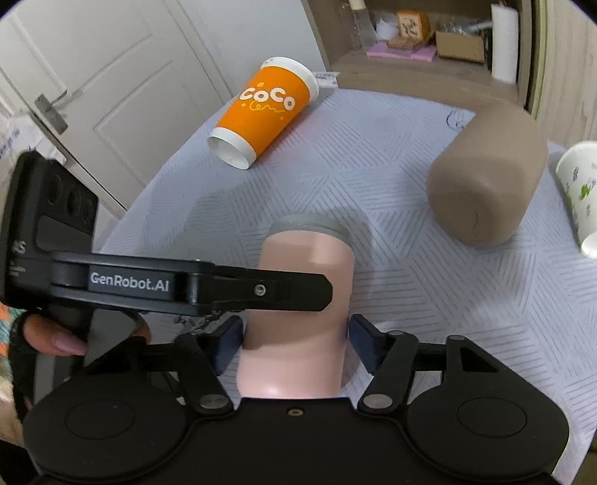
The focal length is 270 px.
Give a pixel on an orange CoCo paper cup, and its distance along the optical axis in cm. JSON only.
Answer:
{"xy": [261, 112], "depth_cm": 26.2}

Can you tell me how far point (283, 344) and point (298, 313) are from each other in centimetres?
1.5

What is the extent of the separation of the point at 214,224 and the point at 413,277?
7.66 inches

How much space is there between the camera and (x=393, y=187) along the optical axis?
0.224 metres

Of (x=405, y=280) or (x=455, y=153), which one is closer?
(x=455, y=153)

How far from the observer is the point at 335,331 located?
0.418ft

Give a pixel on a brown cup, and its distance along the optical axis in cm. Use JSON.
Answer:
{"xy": [485, 179], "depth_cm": 12.6}

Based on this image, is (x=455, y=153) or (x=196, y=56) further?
(x=196, y=56)

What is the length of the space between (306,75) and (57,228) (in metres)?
0.290

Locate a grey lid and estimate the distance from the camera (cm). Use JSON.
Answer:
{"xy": [311, 223], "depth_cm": 14.0}

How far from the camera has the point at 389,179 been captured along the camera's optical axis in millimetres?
230

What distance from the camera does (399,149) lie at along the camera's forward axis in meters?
0.244

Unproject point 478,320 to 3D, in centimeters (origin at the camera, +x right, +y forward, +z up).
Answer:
(12.0, 14.9, -4.1)

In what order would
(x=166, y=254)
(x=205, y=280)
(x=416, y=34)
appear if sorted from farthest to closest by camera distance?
1. (x=416, y=34)
2. (x=166, y=254)
3. (x=205, y=280)

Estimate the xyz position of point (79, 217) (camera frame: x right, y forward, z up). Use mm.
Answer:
(-140, 139, 27)

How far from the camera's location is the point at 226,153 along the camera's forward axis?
29.4 centimetres

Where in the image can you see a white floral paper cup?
[580,194]

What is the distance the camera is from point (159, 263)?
7.4 centimetres

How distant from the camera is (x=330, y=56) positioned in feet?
1.814

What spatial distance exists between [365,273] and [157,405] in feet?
0.547

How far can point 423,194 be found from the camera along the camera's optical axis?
211 mm
